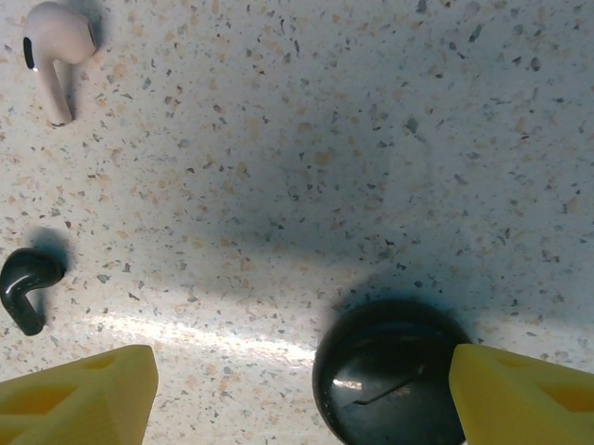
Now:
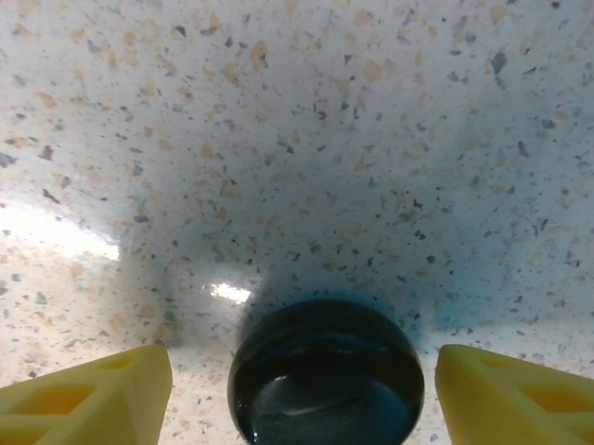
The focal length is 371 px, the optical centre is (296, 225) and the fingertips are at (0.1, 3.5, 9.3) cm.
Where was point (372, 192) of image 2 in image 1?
[350, 242]
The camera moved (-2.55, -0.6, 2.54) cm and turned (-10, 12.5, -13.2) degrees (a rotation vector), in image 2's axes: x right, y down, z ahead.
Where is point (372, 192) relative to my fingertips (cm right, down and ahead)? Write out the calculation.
In image 1: (350, 242)
Lens distortion: small
Without the rotation = (350, 242) rotated by (10, -12.5, 13.2) degrees = (271, 180)
Disparity in x = 271 - 372 = -101 px
Pixels from centre = 271 - 296 = -25 px
Depth = (focal length * move right - pixels from centre * move ahead) / disparity = (371 * (-2.55) - (-25) * 2.54) / (-101) = (-946.05 - (-63.5)) / (-101) = -882.55 / (-101) = 8.7 cm
Right of the camera = (x - centre x) * depth / focal length = (372 - 296) * 8.7 / 371 = 1.8 cm
Down from the camera = (y - centre y) * depth / focal length = (192 - 225) * 8.7 / 371 = -0.8 cm
Offset = (right, down, depth) - fingertips = (1.8, -0.8, 8.7) - (0.1, 3.5, 9.3) = (1.7, -4.3, -0.6) cm
Would closing now pinch that exact spot? no
